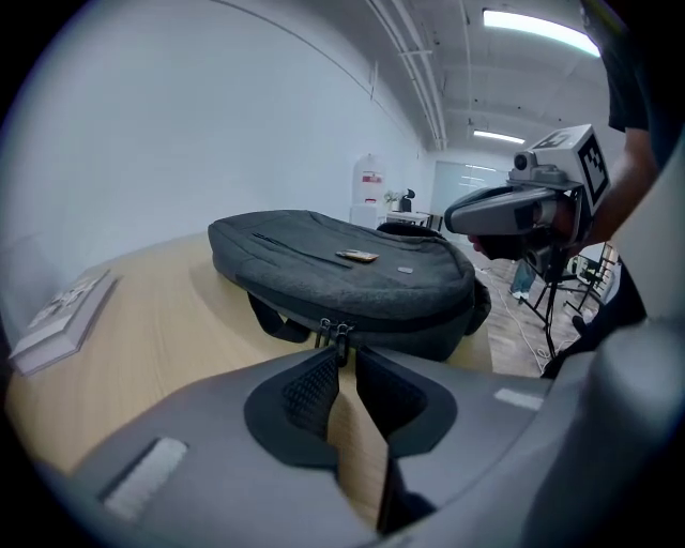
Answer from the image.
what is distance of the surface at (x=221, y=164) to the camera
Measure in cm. 56.0 cm.
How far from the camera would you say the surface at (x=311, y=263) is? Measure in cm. 19.2 cm.
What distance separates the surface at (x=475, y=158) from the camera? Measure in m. 2.821 m.
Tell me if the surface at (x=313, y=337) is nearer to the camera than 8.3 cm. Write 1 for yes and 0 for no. 0
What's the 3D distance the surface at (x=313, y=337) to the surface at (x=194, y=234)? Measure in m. 0.785 m.
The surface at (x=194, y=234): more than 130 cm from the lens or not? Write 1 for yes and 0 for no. 0
